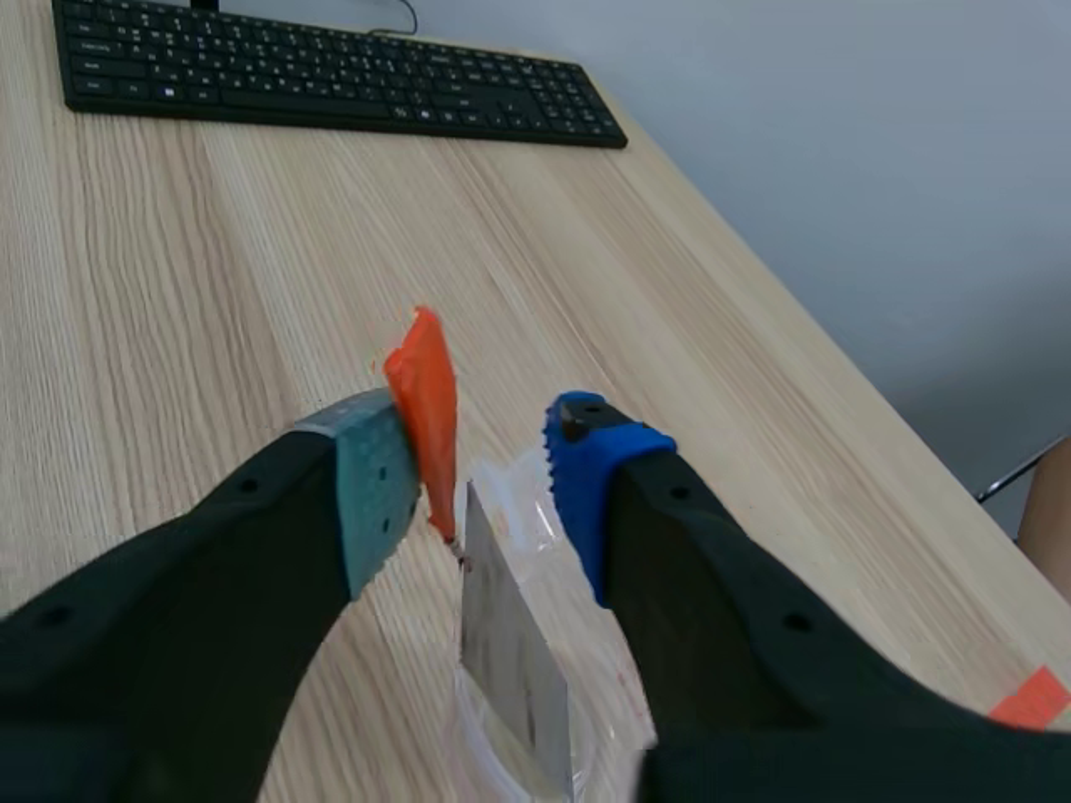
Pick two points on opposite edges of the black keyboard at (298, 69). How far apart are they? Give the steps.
True size ≈ 40.6 cm
Endpoints: (57, 53), (595, 89)
Size in pixels = sqrt((595 - 57)^2 + (89 - 53)^2) = 539 px
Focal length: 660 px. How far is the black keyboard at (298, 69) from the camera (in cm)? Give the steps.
Depth = focal length * true size / size in pixels = 660 * 40.6 / 539 = 49.7 cm
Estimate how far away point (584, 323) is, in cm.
41.4
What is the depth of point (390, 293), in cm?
37.2
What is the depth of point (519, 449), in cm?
33.4
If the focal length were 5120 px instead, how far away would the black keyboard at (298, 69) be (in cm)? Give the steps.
Depth = focal length * true size / size in pixels = 5120 * 40.6 / 539 = 385.7 cm
